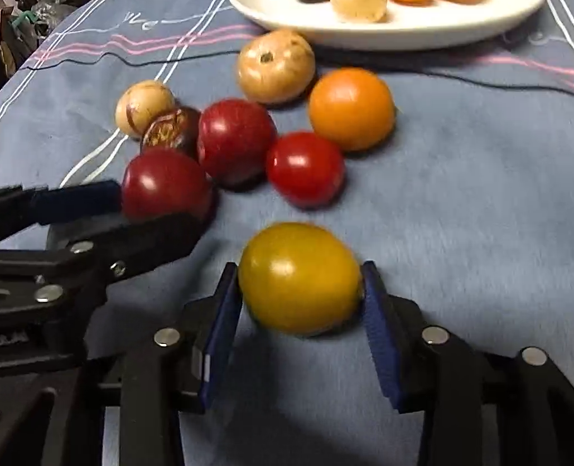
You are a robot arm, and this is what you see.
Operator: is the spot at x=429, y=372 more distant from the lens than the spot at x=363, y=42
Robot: No
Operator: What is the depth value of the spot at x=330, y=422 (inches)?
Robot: 4 inches
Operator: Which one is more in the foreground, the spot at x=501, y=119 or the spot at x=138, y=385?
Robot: The spot at x=138, y=385
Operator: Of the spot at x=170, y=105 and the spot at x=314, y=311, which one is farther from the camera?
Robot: The spot at x=170, y=105
